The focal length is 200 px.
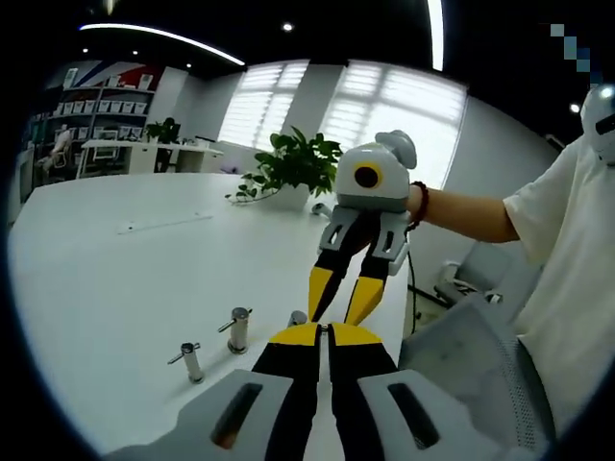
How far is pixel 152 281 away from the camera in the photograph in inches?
9.17

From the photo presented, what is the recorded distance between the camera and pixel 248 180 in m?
0.787

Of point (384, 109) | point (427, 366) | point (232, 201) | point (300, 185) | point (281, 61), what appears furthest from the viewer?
point (281, 61)

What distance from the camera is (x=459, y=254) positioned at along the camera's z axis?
1.957 meters

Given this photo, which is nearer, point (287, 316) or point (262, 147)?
point (287, 316)

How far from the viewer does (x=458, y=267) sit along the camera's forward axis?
5.369 ft

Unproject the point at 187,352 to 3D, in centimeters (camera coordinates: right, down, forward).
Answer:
(-11.4, 10.1, 12.3)

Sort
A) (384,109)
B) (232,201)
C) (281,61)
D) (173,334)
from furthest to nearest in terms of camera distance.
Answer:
(281,61) > (384,109) > (232,201) > (173,334)

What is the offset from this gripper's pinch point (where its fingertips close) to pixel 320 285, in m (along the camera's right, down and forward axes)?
(-0.004, -0.016, 0.050)

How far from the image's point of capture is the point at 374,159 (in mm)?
169

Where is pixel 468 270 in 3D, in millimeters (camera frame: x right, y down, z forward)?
(1400, 345, 1547)

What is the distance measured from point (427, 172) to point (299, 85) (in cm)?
229.5

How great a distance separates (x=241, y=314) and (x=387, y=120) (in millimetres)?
2634

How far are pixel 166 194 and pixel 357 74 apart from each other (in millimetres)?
2877

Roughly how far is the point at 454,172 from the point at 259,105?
128.63 inches

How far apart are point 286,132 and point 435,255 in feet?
8.691

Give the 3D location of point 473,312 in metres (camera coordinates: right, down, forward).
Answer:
(0.234, 0.121, 0.232)

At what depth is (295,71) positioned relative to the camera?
8.573 feet

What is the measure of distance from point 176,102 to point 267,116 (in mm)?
2849

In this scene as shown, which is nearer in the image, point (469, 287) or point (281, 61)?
point (469, 287)

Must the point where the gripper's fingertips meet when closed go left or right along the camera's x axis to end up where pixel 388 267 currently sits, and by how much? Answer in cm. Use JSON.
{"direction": "right", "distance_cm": 5.4}

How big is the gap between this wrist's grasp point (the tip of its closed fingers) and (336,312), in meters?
0.247

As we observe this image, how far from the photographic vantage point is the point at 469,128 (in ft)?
5.517

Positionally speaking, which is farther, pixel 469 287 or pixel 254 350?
pixel 469 287

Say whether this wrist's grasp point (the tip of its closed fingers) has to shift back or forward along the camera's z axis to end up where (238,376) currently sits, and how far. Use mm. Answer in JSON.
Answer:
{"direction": "back", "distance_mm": 64}

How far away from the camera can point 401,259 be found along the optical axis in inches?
6.76

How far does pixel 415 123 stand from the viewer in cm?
200.8
